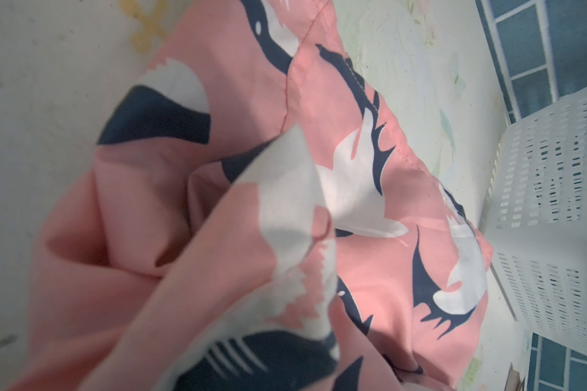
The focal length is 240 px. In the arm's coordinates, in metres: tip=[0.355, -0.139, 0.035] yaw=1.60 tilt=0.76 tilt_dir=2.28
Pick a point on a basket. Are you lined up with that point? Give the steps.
Basket: at (549, 225)
Spot straight below the gripper: (236, 338)
Offset right in the image ≈ 0.329 m
Offset up in the image ≈ 0.046 m
Image right, in the arm's axes = (cos(yaw), sin(yaw)) = (cos(1.60), sin(1.60)) = (-0.029, 1.000)
Image up, in the arm's axes = (-sin(yaw), cos(yaw)) = (-1.000, -0.029)
Move = offset right × image right + offset up × image up = 0.329 × (-0.029, 1.000) + 0.046 × (-1.000, -0.029) = (-0.056, 0.328) m
Goal = tip + move = (0.355, -0.139) + (-0.056, 0.328) = (0.299, 0.189) m
Length of the move = √((-0.056)² + 0.328²) = 0.333 m
Lined up (within 0.02 m)? 0.333 ≥ 0.02, so no
